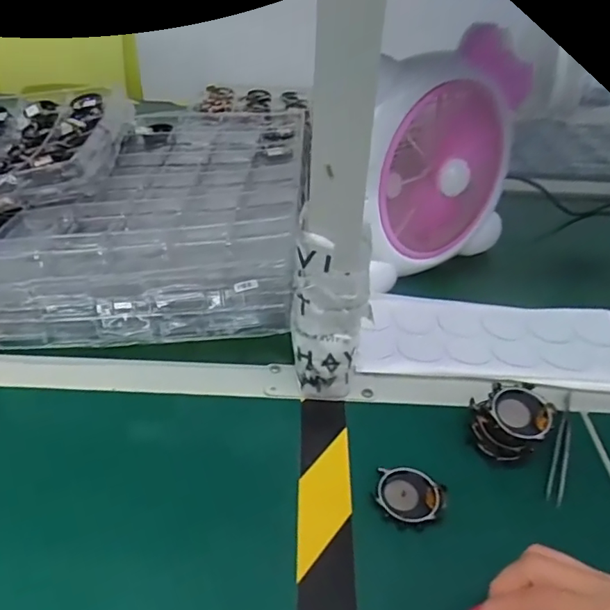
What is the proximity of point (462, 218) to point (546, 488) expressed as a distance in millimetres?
325

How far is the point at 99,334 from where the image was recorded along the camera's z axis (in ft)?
1.60

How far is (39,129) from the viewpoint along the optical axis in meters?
0.74

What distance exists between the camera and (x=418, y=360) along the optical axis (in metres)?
0.53

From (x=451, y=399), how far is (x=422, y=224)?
216 mm

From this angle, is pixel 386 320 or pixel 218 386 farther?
pixel 386 320

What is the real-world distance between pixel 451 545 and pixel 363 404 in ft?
0.45

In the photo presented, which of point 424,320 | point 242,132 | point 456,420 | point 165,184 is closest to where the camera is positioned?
point 456,420

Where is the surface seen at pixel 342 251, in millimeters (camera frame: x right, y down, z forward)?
(27, -38, 393)

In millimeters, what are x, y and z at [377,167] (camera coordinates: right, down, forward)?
(70, -132, 529)

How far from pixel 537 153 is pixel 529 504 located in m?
0.75

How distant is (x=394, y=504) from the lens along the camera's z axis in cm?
40.6

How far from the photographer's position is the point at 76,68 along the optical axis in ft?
4.86

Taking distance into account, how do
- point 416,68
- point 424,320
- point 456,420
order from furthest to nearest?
point 424,320 → point 416,68 → point 456,420

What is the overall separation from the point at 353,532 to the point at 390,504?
35mm

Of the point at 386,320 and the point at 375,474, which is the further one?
the point at 386,320

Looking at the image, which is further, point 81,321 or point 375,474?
point 81,321

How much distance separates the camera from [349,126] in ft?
1.12

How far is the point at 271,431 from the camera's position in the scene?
0.47m

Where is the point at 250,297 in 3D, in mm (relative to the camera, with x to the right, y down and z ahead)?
(-46, -6, 467)

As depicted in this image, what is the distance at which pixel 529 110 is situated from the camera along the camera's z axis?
43.52 inches

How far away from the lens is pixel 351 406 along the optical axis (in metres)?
0.49

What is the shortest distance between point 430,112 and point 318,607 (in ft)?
1.54
